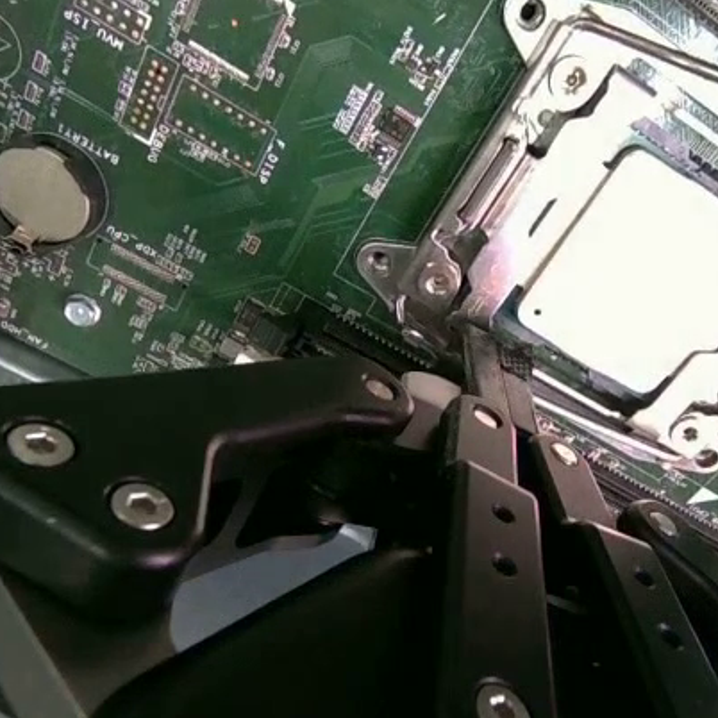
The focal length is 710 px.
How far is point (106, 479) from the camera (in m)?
0.07
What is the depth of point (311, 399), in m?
0.10
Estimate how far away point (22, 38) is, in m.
0.13
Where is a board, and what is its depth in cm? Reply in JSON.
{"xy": [306, 147], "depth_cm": 14.2}
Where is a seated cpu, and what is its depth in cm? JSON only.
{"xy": [647, 272], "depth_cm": 14.4}
